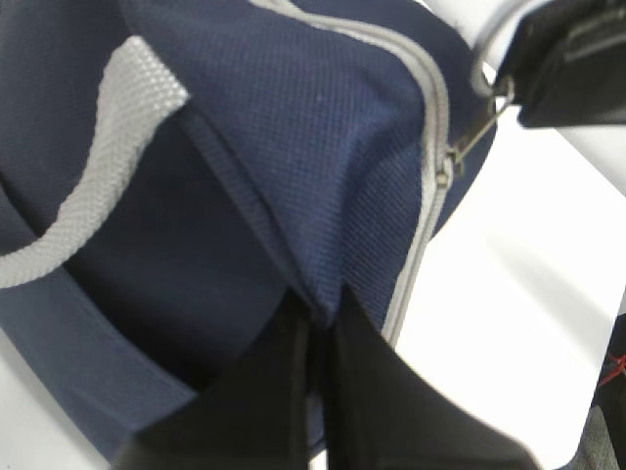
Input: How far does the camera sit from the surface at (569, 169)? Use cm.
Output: roughly 56.1 centimeters
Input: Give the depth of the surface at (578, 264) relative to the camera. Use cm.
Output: roughly 48.1 centimeters
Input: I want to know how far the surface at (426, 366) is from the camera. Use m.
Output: roughly 0.358 meters
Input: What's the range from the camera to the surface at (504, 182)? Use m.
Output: roughly 0.505 meters
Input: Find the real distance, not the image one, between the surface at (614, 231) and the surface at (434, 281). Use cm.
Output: roughly 26.5 centimeters
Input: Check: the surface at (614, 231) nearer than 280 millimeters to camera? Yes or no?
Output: no
